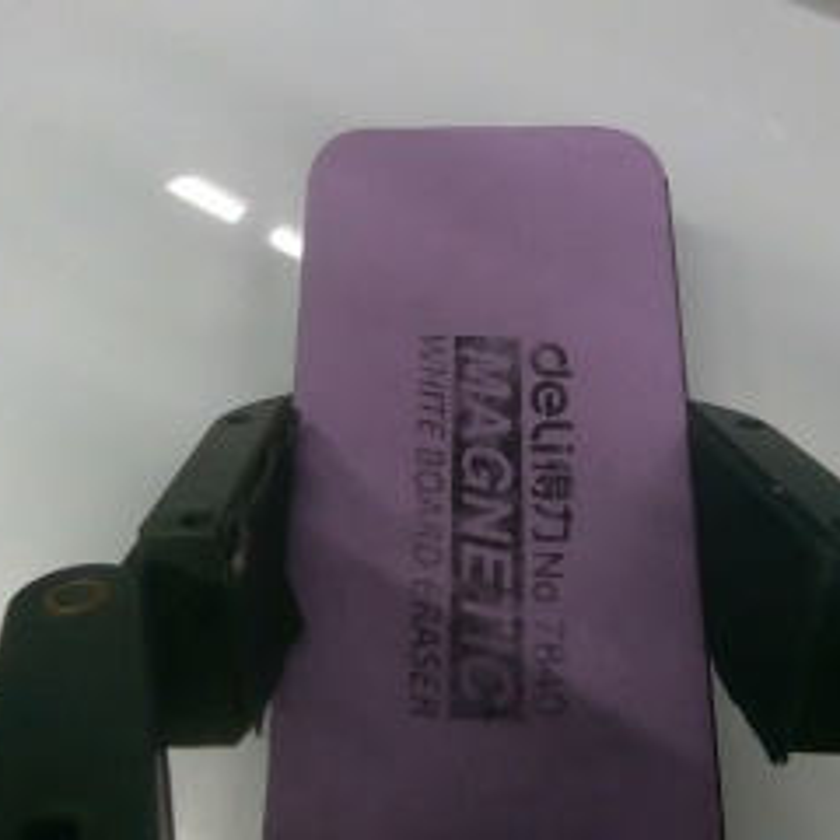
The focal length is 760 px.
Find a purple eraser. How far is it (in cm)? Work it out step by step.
Position in the image: (495, 712)
Endpoints: (295, 484), (687, 484)
Apparent size = 687 - 295 = 392 px
Real size ≈ 4.3 cm
Distance = focal length · real size / apparent size = 760 · 4.3 / 392 = 8.3 cm
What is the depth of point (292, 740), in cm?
7.9
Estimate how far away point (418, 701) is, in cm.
7.8
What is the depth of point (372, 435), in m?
0.085
